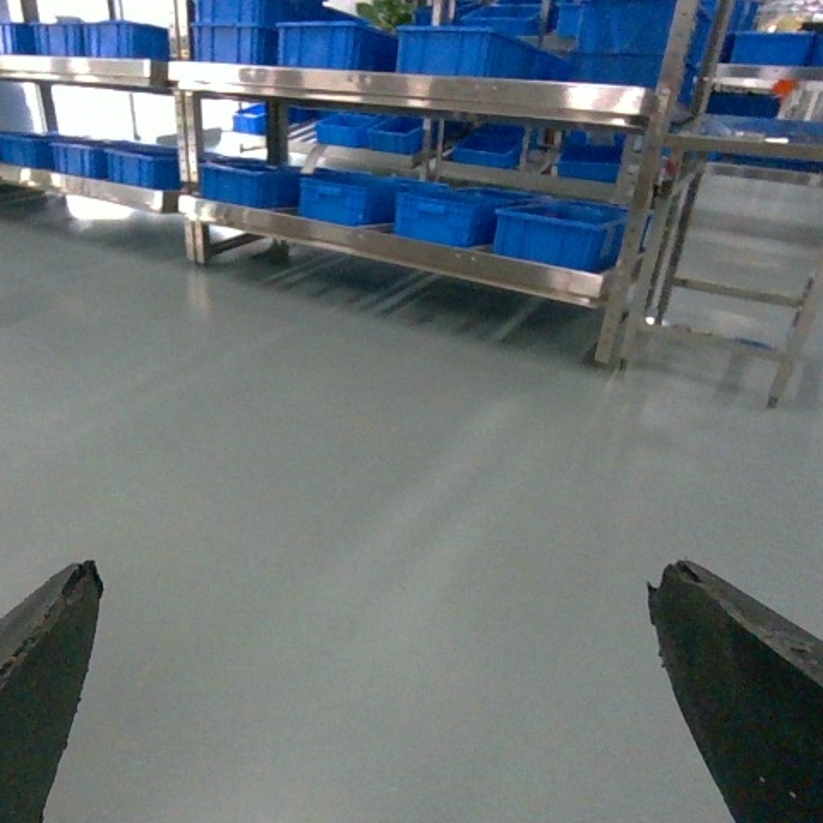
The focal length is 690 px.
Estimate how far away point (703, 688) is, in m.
0.089
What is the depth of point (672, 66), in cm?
196.9
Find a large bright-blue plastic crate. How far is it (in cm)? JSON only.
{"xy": [559, 232], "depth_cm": 226.5}
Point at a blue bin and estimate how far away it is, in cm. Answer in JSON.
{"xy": [220, 43], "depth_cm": 281.5}
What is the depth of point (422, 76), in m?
2.296
